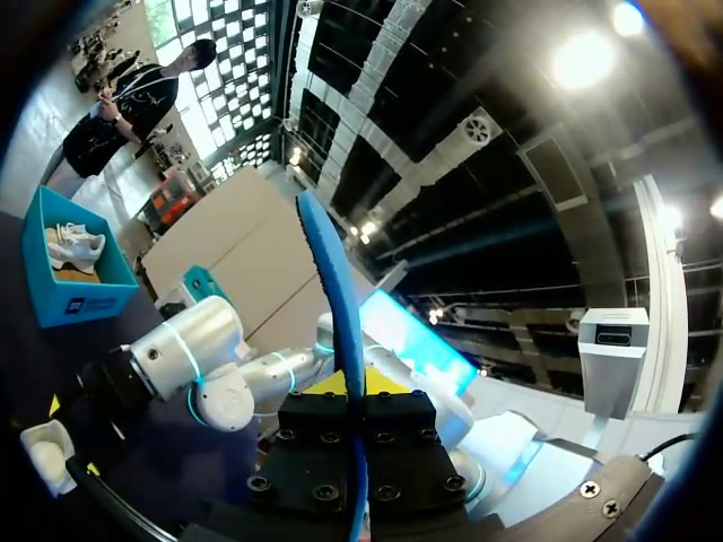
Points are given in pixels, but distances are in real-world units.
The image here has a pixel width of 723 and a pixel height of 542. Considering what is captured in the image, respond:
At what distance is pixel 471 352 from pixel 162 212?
31.677ft

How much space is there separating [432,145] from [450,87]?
1420 millimetres

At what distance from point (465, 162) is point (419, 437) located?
5248 millimetres

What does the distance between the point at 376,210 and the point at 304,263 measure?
17.903 ft

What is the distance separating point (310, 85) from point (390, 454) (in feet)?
23.91

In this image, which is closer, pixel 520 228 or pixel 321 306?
pixel 321 306

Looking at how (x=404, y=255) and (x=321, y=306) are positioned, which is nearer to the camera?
(x=321, y=306)

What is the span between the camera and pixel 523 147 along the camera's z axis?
304.6cm

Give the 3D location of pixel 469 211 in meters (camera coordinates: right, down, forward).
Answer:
(2.507, -1.484, 4.919)

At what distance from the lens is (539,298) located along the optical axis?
179.54 inches

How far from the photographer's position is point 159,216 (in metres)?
2.75

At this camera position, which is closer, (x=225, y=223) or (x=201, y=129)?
(x=225, y=223)

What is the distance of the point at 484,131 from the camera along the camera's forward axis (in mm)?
3361

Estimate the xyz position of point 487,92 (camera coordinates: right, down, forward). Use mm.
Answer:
(2205, -3186, 2744)

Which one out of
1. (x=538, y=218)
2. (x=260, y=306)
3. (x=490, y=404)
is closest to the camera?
(x=260, y=306)

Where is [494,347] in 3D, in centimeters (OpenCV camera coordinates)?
(443.7, 232.6, 675.0)

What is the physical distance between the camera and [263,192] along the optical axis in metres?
2.23

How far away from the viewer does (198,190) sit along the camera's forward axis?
3118 mm

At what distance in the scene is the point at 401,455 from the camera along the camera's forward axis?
0.199 ft

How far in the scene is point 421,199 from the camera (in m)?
5.71

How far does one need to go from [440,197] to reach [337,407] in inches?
231.37

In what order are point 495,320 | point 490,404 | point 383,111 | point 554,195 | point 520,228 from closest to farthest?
point 490,404 → point 554,195 → point 520,228 → point 383,111 → point 495,320

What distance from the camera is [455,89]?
10.147 feet
